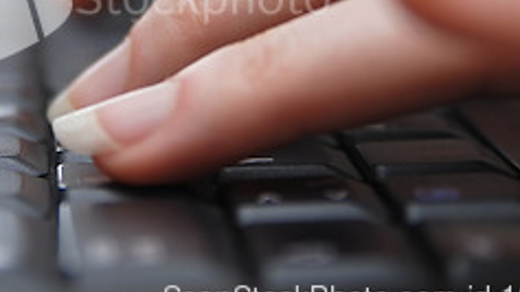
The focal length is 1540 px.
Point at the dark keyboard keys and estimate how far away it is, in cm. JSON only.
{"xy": [332, 255], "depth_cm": 15.0}
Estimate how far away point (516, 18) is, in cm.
15.1
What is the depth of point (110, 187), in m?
0.165
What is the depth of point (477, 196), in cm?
16.0
